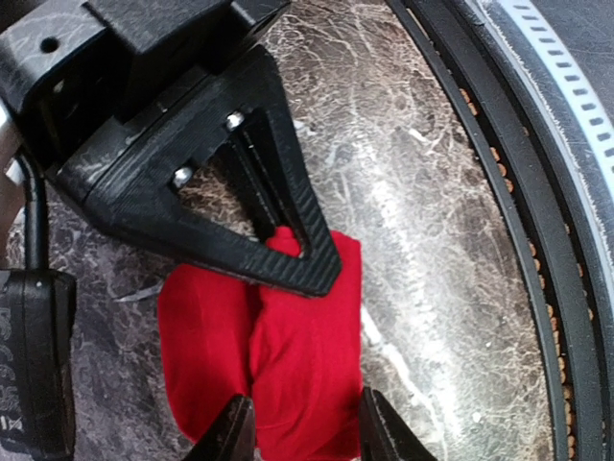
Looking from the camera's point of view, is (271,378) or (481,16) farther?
(481,16)

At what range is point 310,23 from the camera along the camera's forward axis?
161 millimetres

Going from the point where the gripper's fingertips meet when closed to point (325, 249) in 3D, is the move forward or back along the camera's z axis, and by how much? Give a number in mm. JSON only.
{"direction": "forward", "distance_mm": 20}

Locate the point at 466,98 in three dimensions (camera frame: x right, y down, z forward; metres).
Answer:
(0.090, -0.072, 0.153)

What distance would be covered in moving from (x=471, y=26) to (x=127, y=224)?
8.53 inches

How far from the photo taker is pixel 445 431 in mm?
116

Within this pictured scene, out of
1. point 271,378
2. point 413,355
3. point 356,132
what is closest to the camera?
point 271,378

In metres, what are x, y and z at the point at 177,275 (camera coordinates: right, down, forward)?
(-0.050, 0.018, 0.127)

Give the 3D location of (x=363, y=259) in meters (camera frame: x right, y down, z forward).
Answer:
(0.026, 0.011, 0.133)

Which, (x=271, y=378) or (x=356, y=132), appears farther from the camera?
(x=356, y=132)

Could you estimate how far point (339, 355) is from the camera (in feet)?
0.343

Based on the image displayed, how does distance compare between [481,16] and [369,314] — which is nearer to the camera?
[369,314]

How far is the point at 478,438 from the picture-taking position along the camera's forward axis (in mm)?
115

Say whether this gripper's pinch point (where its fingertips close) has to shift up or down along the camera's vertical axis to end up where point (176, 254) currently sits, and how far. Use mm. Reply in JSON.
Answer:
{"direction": "up", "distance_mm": 46}

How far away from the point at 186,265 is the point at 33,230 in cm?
6.8

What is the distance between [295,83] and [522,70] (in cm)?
13.7

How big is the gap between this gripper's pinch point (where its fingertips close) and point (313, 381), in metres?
0.010

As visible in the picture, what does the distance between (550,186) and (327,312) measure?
13.5 centimetres

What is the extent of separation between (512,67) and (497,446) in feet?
0.677

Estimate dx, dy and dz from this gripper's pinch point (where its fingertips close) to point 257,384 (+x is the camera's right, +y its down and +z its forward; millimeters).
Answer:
(-16, -1, 12)

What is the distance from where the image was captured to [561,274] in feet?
0.420

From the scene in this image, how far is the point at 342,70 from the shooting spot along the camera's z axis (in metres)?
0.153

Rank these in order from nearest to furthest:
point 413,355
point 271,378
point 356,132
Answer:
1. point 271,378
2. point 413,355
3. point 356,132

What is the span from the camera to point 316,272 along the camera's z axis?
0.108 metres

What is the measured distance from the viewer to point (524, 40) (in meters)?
0.154

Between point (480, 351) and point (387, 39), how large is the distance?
0.166m

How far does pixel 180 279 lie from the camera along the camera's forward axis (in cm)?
12.6
